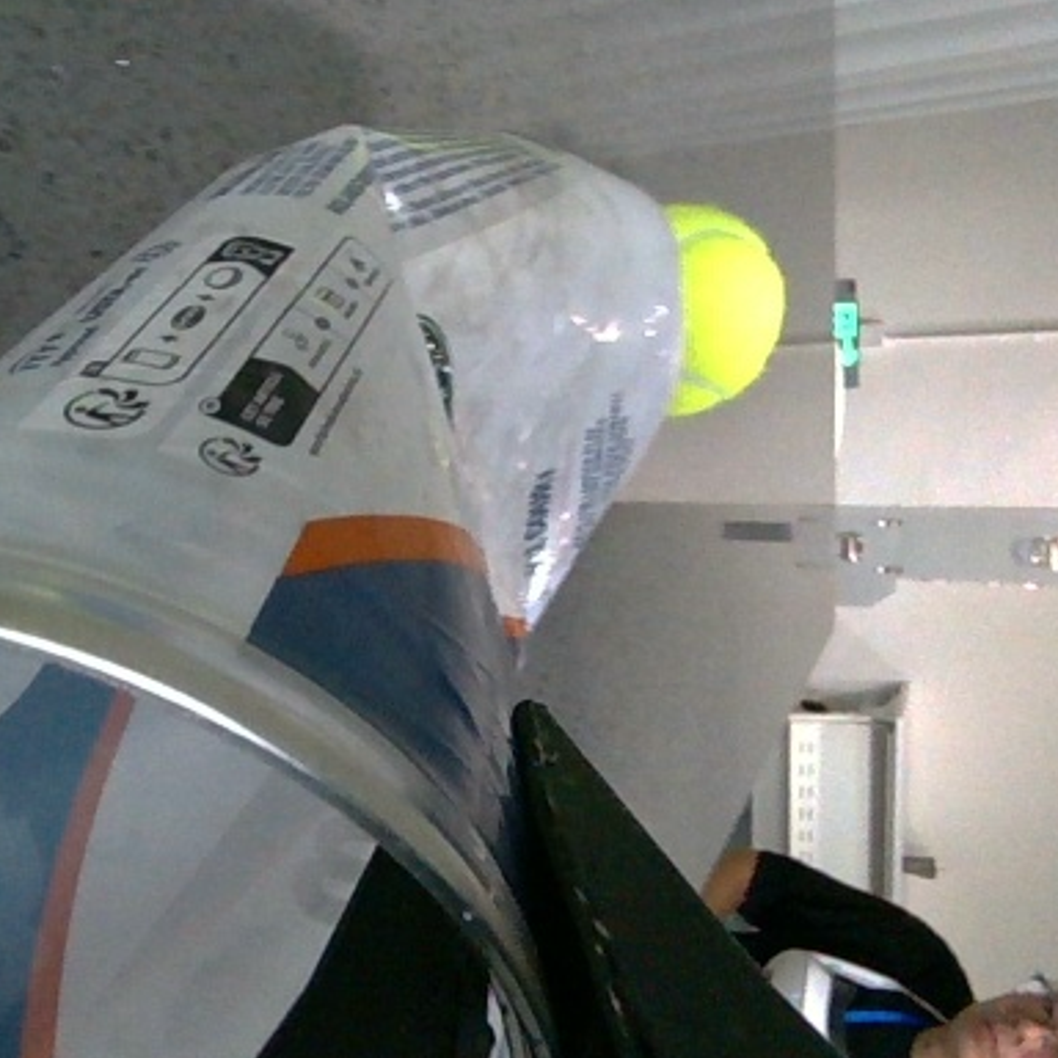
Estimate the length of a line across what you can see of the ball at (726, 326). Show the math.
Actual span ~ 5.9 cm
Edges: (723, 209), (728, 399)
Span in pixels = sqrt((728 - 723)**2 + (399 - 209)**2) = 190 px
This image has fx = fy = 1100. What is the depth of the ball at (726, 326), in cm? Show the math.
Depth = focal length * actual span / span in pixels = 1100 * 5.9 / 190 = 34.2 cm
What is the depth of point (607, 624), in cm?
42.2
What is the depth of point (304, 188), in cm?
13.5
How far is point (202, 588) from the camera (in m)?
0.07
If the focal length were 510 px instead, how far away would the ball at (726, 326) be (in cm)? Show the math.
Depth = focal length * actual span / span in pixels = 510 * 5.9 / 190 = 15.8 cm
